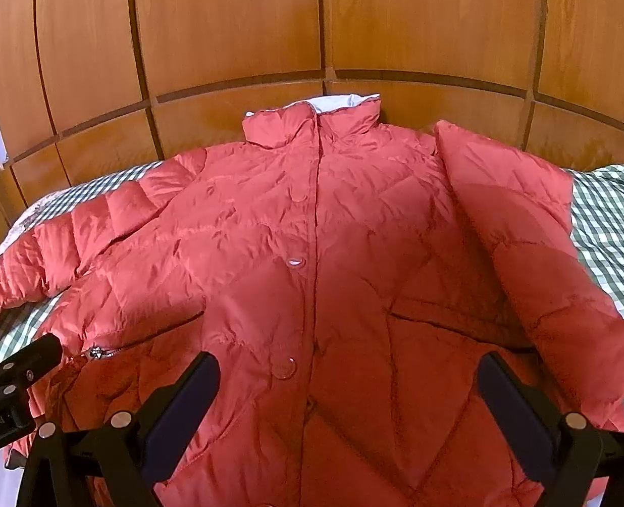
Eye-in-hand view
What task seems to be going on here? It looks like the jacket is being folded.
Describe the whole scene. A red quilted jacket is spread out on a surface with a green and white checked cloth, with one sleeve stretched out to the left and the other folded down on the right. Curved wooden panels stand behind it. Black gripper parts show along the bottom and left edges of the view.
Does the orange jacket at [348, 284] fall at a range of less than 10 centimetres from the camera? no
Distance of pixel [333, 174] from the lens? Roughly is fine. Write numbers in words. thirty-seven centimetres
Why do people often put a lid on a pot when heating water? A lid traps heat and steam, so the water boils sooner.
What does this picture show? It shows a red padded jacket laid out in front of a wood-panelled backdrop, with dark gripper fingers in the foreground.
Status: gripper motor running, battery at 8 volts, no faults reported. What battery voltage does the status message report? The battery is at 8 volts.
